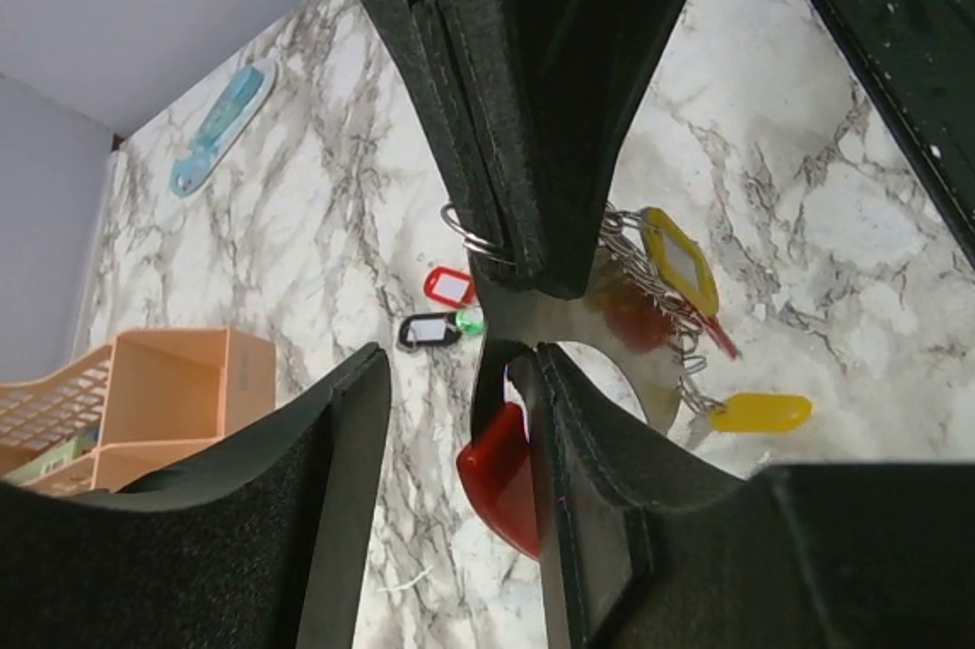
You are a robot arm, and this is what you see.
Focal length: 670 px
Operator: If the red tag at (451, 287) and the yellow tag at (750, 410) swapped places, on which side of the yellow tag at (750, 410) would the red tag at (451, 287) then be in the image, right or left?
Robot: right
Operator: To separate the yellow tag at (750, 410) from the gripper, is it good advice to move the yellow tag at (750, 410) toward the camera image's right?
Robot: yes
